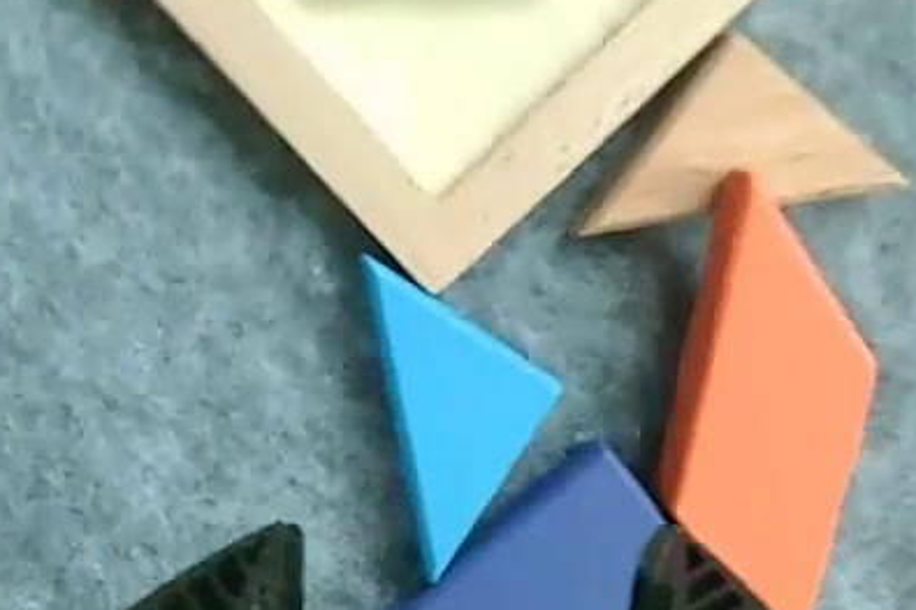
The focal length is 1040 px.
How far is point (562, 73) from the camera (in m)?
0.149
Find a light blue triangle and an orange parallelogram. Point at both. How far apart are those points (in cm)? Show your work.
Light blue triangle: pixel (458, 404), depth: about 14.8 cm
Orange parallelogram: pixel (766, 393), depth: about 14.5 cm
Offset across the image: about 4.2 cm
Depth offset = 14.8 - 14.5 = 0.3 cm
Straight-line distance = sqrt(offset across the image^2 + depth offset^2) = sqrt(4.2^2 + 0.3^2) = 4.2 cm
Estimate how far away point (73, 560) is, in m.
0.156
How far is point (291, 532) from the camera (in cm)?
12.4
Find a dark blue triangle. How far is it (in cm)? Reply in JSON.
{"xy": [541, 601], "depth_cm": 15.2}
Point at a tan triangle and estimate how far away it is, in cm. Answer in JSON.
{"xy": [738, 138], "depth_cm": 14.6}
